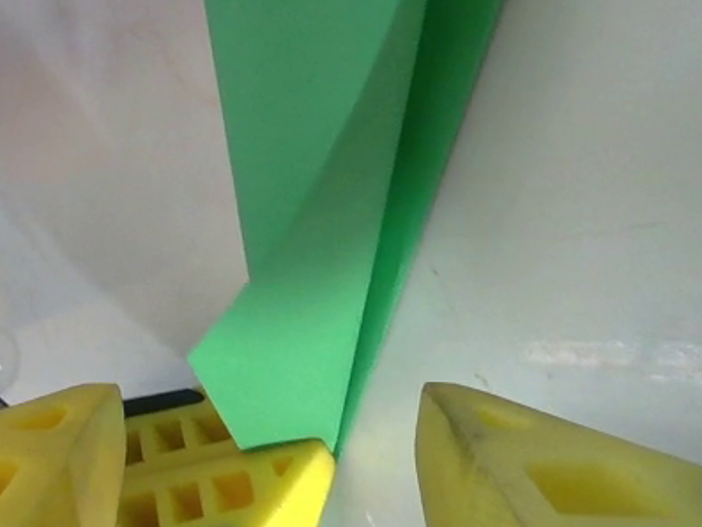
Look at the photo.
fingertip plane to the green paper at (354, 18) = 80 millimetres
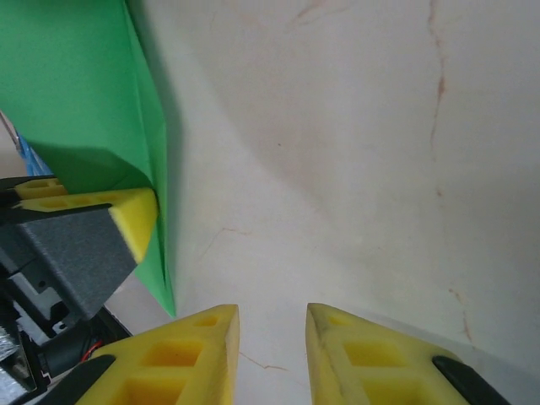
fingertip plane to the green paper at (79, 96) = 82 millimetres
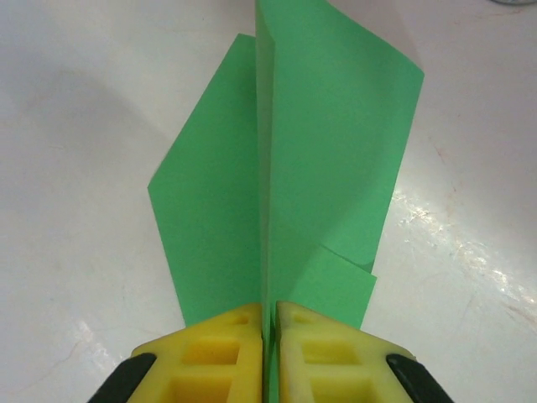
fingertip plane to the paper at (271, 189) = 54 millimetres
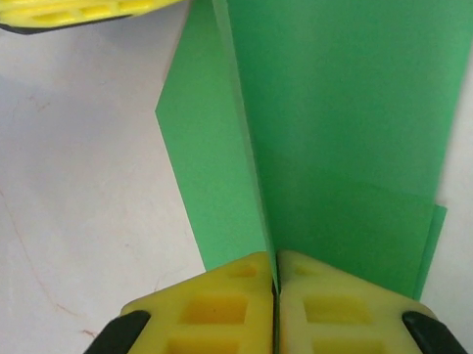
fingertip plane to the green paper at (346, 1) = 43 millimetres
